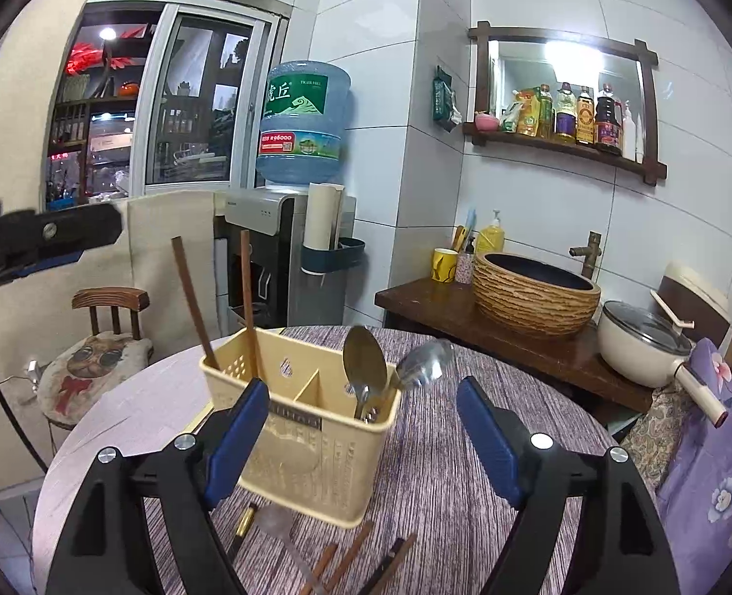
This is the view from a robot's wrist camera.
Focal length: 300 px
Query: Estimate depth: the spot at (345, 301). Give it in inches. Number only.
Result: 39.7
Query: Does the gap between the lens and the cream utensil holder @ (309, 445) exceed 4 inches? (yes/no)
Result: yes
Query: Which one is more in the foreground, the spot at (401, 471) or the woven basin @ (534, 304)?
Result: spot at (401, 471)
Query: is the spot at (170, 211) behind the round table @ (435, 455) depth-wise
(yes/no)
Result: yes
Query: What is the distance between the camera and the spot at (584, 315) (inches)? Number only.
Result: 22.7
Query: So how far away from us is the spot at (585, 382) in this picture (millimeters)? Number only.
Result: 496
